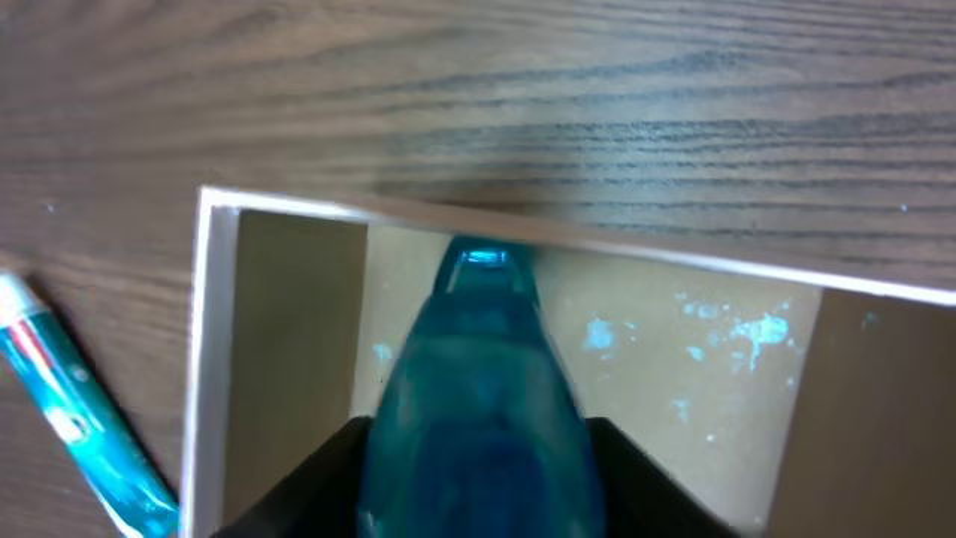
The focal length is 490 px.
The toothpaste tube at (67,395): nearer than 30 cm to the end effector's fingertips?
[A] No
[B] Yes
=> [B] Yes
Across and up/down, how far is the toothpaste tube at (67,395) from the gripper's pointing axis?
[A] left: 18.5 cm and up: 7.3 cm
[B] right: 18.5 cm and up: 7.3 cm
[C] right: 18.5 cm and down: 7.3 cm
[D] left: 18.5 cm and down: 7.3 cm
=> [D] left: 18.5 cm and down: 7.3 cm
